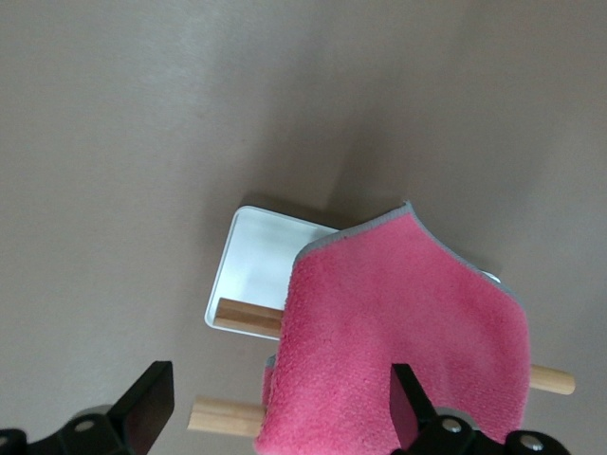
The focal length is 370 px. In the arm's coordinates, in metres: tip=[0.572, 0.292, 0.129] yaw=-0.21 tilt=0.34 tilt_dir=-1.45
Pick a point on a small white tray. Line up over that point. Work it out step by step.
Small white tray: at (264, 242)
Going straight down, the gripper lands at: (281, 342)
Offset right in the image ≈ -0.007 m
Offset up in the image ≈ 0.004 m
Image right, in the arm's axes = (cos(yaw), sin(yaw)) = (cos(-0.21), sin(-0.21)) = (0.978, -0.208)
Image up, in the arm's axes = (-sin(yaw), cos(yaw)) = (0.208, 0.978)
Move = offset right * image right + offset up * image up = -0.007 * (0.978, -0.208) + 0.004 * (0.208, 0.978) = (-0.006, 0.005) m
Goal = tip + move = (0.572, 0.292) + (-0.006, 0.005) = (0.566, 0.297) m
Length of the move = sqrt((-0.006)^2 + 0.005^2) = 0.008 m
Lined up before the move (within 0.02 m)? 0.008 < 0.02, so yes
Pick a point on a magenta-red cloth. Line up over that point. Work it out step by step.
Magenta-red cloth: at (382, 296)
Going straight down, the gripper lands at: (281, 342)
Offset right in the image ≈ 0.061 m
Offset up in the image ≈ 0.000 m
Image right, in the arm's axes = (cos(yaw), sin(yaw)) = (cos(-0.21), sin(-0.21)) = (0.978, -0.208)
Image up, in the arm's axes = (-sin(yaw), cos(yaw)) = (0.208, 0.978)
Move = offset right * image right + offset up * image up = 0.061 * (0.978, -0.208) + 0.000 * (0.208, 0.978) = (0.060, -0.013) m
Goal = tip + move = (0.572, 0.292) + (0.060, -0.013) = (0.632, 0.279) m
Length of the move = sqrt(0.060^2 + (-0.013)^2) = 0.061 m
Lined up before the move (within 0.02 m)? 0.061 >= 0.02, so no
